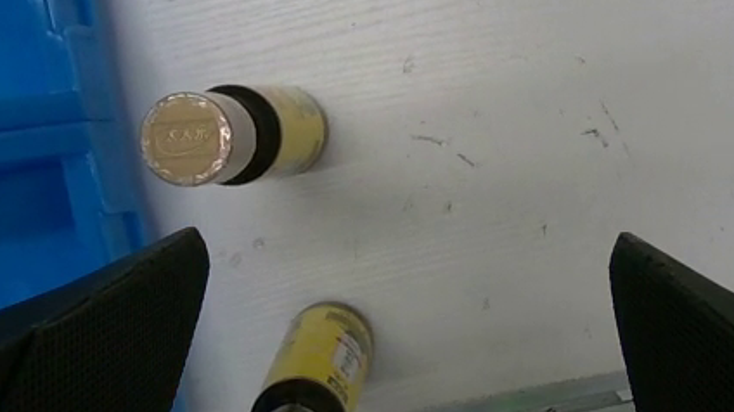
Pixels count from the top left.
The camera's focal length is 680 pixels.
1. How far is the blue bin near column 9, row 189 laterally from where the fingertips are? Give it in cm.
left 21.3 cm
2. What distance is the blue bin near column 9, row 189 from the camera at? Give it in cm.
34.5 cm
